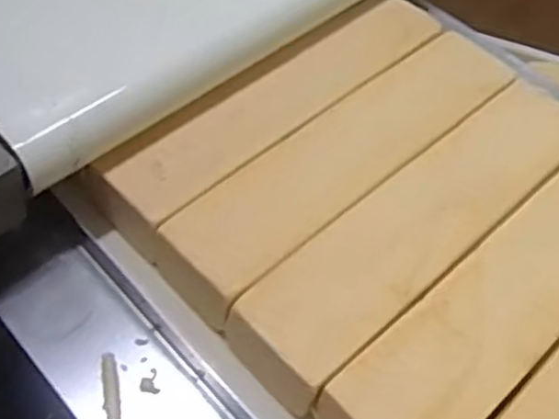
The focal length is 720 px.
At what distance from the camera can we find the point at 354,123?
594mm

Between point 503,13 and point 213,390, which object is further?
point 503,13

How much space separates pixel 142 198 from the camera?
514mm

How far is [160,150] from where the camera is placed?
1.765ft

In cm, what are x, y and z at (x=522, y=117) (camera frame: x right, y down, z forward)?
(20.1, -7.8, 63.7)

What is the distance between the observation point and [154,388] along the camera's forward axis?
48.4 centimetres

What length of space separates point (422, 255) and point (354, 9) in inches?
10.16

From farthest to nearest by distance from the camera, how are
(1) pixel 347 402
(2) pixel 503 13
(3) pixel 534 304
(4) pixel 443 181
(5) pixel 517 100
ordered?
(2) pixel 503 13
(5) pixel 517 100
(4) pixel 443 181
(3) pixel 534 304
(1) pixel 347 402

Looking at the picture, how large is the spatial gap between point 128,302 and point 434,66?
1.106 ft

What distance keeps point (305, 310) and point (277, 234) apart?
0.196ft

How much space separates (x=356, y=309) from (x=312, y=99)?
0.618 ft

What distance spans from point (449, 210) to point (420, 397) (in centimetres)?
15.2

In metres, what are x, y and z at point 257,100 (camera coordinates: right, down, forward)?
(-0.018, -0.088, 0.586)

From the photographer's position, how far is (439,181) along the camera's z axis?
579 mm

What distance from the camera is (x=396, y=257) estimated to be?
52.5 centimetres

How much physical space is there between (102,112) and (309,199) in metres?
0.16

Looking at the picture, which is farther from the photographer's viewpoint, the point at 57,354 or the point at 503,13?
the point at 503,13

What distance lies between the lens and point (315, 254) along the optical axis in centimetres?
51.4

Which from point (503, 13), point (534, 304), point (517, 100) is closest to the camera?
point (534, 304)

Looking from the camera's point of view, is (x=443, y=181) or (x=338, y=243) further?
(x=443, y=181)

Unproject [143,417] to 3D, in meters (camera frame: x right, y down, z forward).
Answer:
(-0.089, 0.136, 0.471)

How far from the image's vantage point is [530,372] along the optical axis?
0.49m

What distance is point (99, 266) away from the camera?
0.53 m
